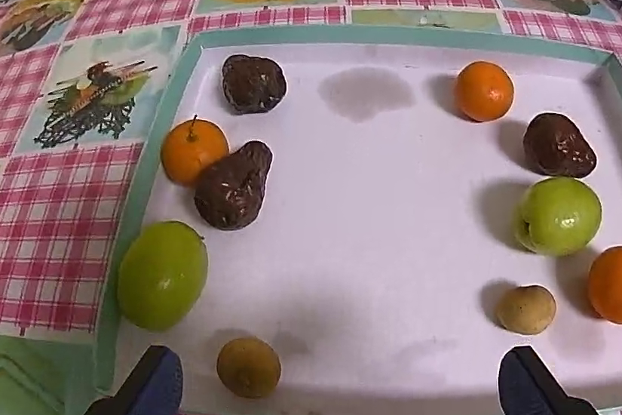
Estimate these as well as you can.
Which of these is longer in real life, the tray at (375, 262) or the wrinkled brown fruit at (228, 195)?
a. the wrinkled brown fruit b. the tray
b. the tray
Using the wrist camera's axes, express the position of the green apple at (559, 215) relative to the wrinkled brown fruit at (228, 195) as left/right, up/down and forward/back distances.
a. 15.3 centimeters left; 0.9 centimeters down; 1.4 centimeters back b. 15.3 centimeters right; 0.9 centimeters down; 1.4 centimeters back
b. 15.3 centimeters right; 0.9 centimeters down; 1.4 centimeters back
Is the wrinkled brown fruit at (228, 195) to the right of the tray at (375, 262) or to the left of it, in the image?
a. left b. right
a. left
Please state whether the tray at (375, 262) is down or up from the wrinkled brown fruit at (228, 195) in the image frame.
a. down b. up
a. down
